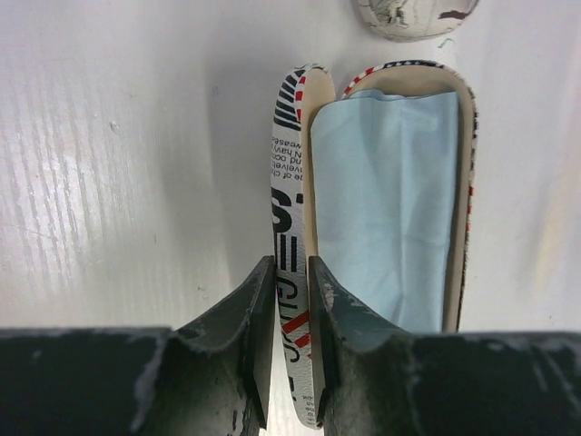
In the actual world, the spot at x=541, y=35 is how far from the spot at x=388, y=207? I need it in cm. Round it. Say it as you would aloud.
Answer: fifteen centimetres
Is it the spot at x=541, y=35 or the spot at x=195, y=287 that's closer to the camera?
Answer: the spot at x=195, y=287
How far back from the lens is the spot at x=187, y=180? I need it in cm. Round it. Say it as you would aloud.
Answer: fifteen centimetres
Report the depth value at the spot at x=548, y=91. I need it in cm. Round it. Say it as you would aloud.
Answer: twenty-two centimetres
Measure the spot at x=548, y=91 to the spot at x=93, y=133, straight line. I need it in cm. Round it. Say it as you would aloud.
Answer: twenty-five centimetres
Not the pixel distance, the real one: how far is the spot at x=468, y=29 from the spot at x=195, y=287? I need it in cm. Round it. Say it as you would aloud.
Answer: nineteen centimetres
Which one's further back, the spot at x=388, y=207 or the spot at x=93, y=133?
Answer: the spot at x=388, y=207
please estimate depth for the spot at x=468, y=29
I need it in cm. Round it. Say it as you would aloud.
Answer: eighteen centimetres
